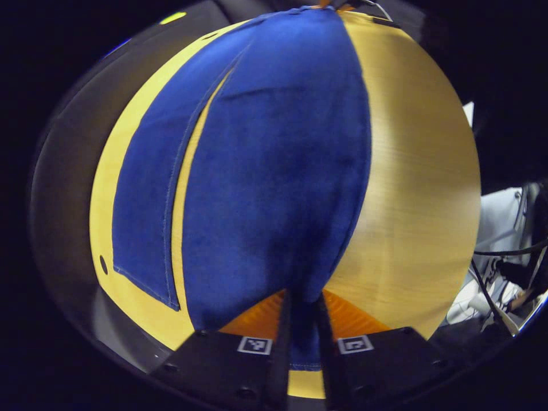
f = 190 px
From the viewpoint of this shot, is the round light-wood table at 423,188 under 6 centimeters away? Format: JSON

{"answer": false}

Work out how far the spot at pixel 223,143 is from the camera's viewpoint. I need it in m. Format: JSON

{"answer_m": 0.169}

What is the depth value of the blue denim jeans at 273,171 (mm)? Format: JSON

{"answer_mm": 146}

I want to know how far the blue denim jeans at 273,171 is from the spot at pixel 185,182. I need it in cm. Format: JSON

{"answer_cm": 10.7}

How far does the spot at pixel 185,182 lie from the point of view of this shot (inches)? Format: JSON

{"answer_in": 7.4}

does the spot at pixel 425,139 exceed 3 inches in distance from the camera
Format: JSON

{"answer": true}

